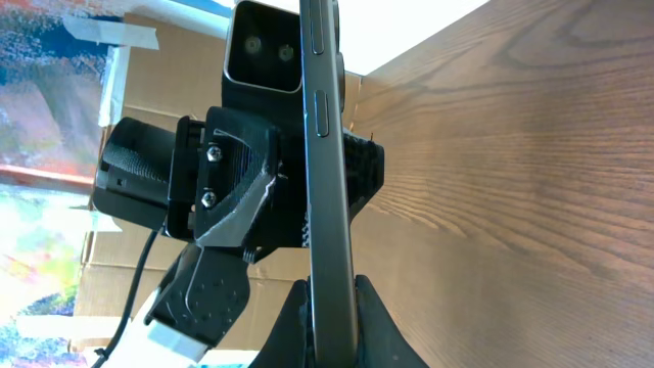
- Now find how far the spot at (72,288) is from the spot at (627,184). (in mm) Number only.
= 971
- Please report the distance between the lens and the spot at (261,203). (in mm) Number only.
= 121
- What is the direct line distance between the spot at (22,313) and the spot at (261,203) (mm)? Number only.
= 907
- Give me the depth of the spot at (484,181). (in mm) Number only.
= 434
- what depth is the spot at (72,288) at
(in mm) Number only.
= 736
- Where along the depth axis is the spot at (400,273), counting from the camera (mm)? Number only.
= 583
